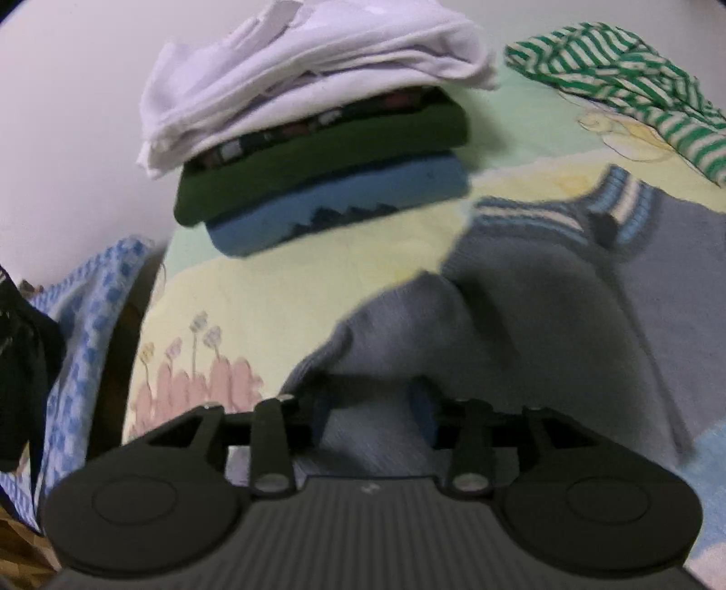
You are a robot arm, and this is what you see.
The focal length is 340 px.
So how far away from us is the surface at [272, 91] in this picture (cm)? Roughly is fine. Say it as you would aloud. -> Fifteen centimetres
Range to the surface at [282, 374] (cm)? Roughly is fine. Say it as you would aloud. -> Nineteen centimetres
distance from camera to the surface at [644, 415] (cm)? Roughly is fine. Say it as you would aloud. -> Eleven centimetres
